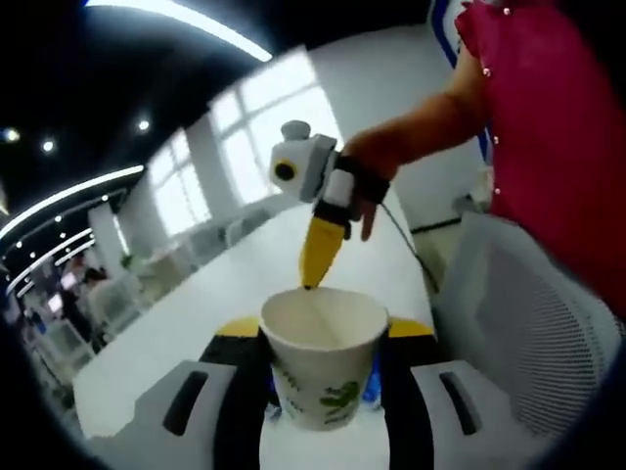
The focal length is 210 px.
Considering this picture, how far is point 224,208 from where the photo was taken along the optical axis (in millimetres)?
2981

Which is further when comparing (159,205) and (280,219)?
(159,205)

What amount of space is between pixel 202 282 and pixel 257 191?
204.6 cm

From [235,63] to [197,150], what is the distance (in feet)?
5.000

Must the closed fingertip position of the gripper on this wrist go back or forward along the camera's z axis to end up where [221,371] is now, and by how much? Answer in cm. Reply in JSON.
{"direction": "back", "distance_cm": 7.1}

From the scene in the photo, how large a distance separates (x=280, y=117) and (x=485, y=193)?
2403 mm

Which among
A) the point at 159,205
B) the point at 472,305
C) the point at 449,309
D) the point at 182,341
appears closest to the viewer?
the point at 472,305

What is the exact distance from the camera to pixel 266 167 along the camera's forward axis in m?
2.612

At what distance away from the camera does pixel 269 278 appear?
71.3 centimetres

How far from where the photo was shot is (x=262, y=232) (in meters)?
1.525

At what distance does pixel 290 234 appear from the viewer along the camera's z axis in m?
1.201

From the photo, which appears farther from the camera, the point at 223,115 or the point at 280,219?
the point at 223,115

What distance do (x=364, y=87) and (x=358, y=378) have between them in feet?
8.562

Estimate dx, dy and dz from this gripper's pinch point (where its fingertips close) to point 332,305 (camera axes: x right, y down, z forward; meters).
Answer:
(0.010, -0.002, 0.003)

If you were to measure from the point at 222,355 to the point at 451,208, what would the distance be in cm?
257.3

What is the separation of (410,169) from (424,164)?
0.185 metres

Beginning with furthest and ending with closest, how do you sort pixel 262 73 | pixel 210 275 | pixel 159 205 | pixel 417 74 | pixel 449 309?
1. pixel 159 205
2. pixel 262 73
3. pixel 417 74
4. pixel 210 275
5. pixel 449 309

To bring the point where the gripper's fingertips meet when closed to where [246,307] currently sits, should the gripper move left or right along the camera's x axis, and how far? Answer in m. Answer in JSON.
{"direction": "left", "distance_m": 0.218}

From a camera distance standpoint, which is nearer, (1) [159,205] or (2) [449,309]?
(2) [449,309]

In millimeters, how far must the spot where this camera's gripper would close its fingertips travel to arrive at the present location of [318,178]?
147

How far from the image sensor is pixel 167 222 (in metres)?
3.474

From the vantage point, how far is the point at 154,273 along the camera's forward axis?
2.549 meters

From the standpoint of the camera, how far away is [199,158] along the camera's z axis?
281.3cm

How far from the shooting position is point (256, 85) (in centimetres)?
222.9

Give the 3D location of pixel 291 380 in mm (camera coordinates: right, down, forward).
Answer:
(-14, 74, 82)

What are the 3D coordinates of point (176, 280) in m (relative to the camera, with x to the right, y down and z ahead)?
(-2.262, 0.780, 2.606)

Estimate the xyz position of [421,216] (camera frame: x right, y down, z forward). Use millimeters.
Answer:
(1162, -159, 2215)
